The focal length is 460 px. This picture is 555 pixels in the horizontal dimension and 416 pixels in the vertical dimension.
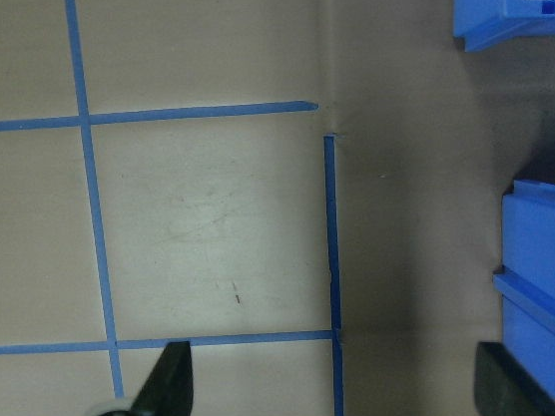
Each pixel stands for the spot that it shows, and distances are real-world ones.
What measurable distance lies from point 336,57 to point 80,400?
458 millimetres

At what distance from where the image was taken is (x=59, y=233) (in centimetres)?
48.4

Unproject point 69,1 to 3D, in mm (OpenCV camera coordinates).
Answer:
(-199, -198, 444)

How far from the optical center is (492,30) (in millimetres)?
363

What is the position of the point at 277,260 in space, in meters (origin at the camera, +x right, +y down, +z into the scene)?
(0.001, 0.055, 0.479)

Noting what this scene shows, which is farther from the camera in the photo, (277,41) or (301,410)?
(301,410)

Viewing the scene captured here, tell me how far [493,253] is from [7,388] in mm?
544

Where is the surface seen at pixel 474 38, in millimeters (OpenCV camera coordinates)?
(176, -152, 407)

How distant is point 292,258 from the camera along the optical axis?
1.568 ft

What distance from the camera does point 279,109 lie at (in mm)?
453

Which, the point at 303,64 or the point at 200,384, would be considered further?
the point at 200,384

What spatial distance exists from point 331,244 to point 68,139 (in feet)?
0.939

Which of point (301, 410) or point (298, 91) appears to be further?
point (301, 410)

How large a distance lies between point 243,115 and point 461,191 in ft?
0.756

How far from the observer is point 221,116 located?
456mm

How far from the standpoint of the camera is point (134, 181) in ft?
1.546

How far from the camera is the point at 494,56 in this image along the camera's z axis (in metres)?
0.435

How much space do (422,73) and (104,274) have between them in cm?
38.2

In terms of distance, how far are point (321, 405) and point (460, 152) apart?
1.004 feet

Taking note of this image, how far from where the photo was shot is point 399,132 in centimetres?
45.1

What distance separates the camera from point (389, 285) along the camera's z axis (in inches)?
18.82
